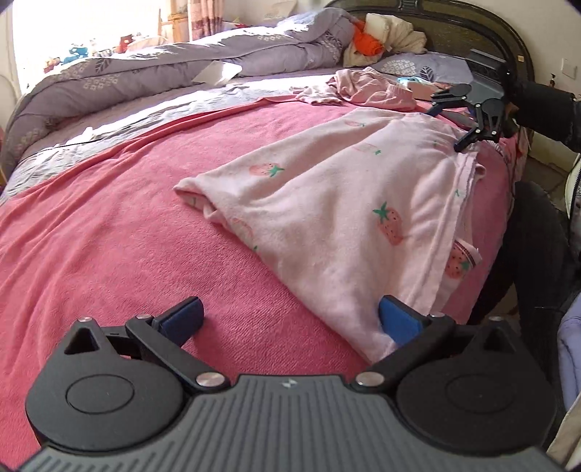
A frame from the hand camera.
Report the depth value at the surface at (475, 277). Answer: approx. 19.3 centimetres
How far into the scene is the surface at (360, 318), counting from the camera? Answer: approx. 13.1 centimetres
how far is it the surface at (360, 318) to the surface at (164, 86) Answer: approx. 104.1 centimetres
